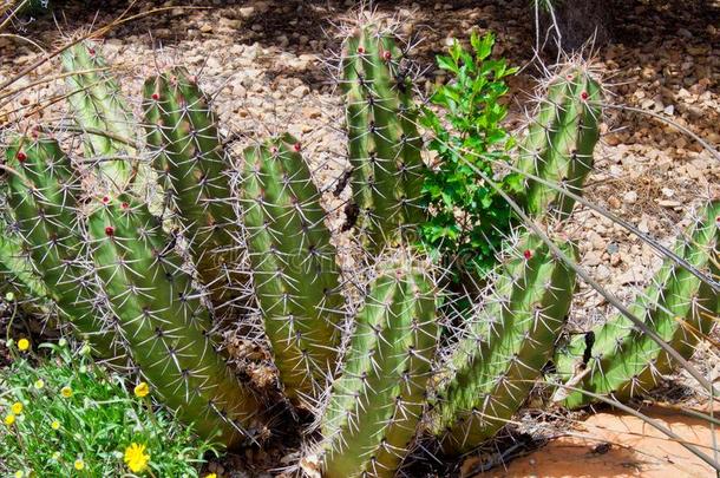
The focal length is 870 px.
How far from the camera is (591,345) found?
274cm

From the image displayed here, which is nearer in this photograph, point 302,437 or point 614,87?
point 302,437

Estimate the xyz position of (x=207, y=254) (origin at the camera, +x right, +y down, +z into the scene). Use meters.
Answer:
(-0.53, 0.05, 3.03)

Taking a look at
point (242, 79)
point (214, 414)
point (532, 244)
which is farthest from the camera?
point (242, 79)

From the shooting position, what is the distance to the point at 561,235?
235 cm

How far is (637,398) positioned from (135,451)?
1.72 meters

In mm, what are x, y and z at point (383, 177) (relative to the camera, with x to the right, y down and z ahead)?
(79, -212, 3002)

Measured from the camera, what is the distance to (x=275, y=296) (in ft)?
8.84

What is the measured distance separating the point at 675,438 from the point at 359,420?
39.5 inches

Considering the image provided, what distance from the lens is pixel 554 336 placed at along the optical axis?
2486mm

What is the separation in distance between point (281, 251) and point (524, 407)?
1.03 m

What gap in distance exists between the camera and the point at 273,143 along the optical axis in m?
2.52

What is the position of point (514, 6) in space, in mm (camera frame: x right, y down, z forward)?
(998, -1506, 5633)

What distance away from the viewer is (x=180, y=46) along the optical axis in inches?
205

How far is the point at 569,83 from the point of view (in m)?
2.77

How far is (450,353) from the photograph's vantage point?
287 centimetres

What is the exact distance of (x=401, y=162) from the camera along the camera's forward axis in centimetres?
300

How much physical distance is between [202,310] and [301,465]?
0.59 m

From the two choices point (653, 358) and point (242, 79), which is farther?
point (242, 79)

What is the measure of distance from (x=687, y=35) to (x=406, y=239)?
10.5ft

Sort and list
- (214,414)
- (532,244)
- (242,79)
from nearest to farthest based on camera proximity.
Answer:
(532,244) < (214,414) < (242,79)

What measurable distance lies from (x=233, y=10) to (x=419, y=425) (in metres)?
3.77

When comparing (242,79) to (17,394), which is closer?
(17,394)
